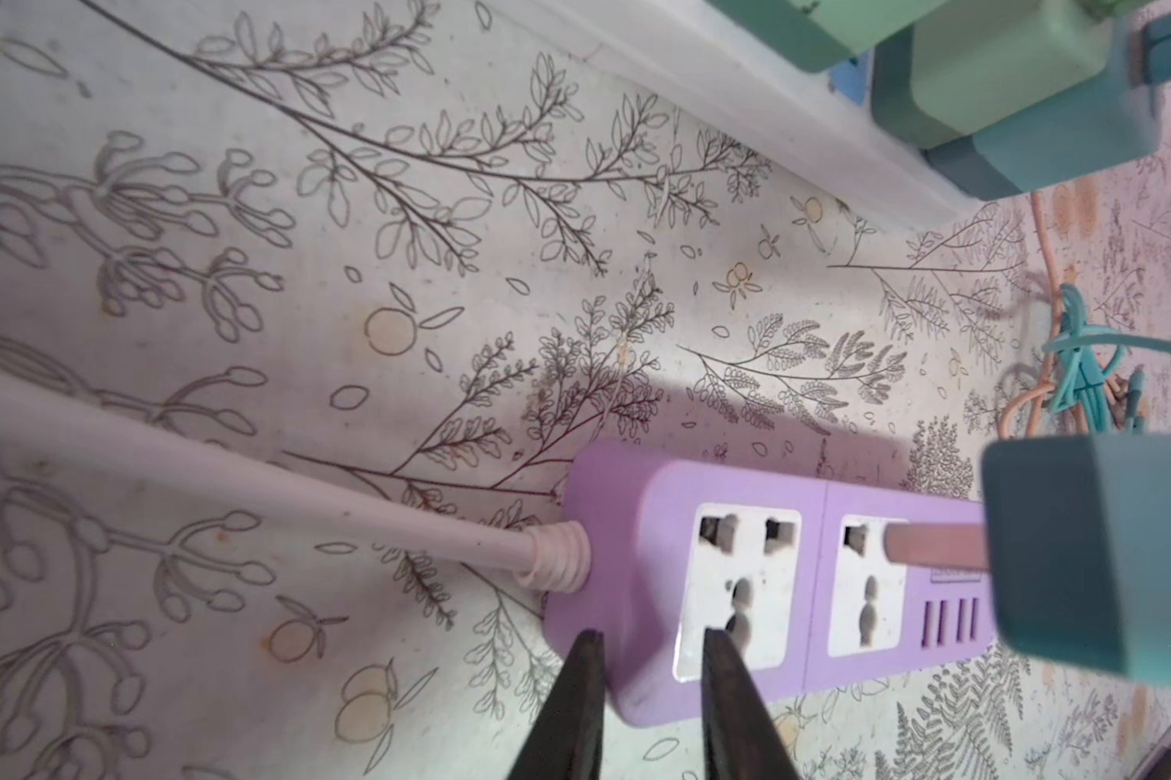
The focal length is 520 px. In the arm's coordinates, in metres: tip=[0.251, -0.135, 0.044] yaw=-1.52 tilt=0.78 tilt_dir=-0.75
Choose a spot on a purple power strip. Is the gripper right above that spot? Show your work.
Purple power strip: at (634, 497)
Where the gripper would land: (657, 647)
Gap right in the image ≈ -0.003 m
Gap up in the image ≈ 0.025 m
Image right, in the arm's axes = (cos(yaw), sin(yaw)) = (cos(-1.52), sin(-1.52)) = (0.051, -0.999)
Image up, in the arm's axes = (-sin(yaw), cos(yaw)) = (0.999, 0.051)
Move = gap right * image right + gap up * image up = -0.003 * (0.051, -0.999) + 0.025 * (0.999, 0.051) = (0.025, 0.004) m
Goal = tip + move = (0.251, -0.135) + (0.025, 0.004) = (0.276, -0.131) m
Length of the move = sqrt(0.025^2 + 0.004^2) = 0.025 m
Lined up (within 0.02 m)? 0.025 >= 0.02, so no
